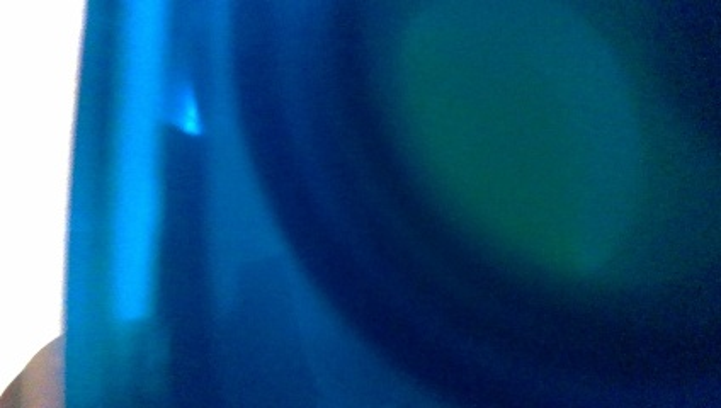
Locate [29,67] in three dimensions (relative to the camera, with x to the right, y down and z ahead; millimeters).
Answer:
(-202, -84, 224)

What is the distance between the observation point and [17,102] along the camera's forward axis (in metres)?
0.217

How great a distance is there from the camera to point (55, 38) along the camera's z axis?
0.229 m

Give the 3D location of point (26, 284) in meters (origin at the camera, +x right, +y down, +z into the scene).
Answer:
(-0.169, 0.041, 0.185)

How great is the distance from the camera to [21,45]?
0.751 feet

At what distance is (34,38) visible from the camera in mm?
230

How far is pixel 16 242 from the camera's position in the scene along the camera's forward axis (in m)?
0.192

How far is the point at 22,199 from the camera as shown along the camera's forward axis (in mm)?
199

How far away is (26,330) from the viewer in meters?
0.179

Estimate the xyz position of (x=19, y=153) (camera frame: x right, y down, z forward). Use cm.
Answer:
(-19.3, -2.9, 20.7)

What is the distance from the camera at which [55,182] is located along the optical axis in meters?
0.200

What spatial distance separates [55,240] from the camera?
0.191 metres
